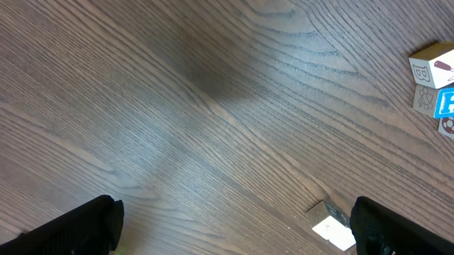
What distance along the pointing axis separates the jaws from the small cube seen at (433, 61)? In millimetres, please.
141 mm in the pointing direction.
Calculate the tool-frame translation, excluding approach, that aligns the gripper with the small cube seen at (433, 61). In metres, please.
Shift 0.185 m to the right and 0.036 m up.
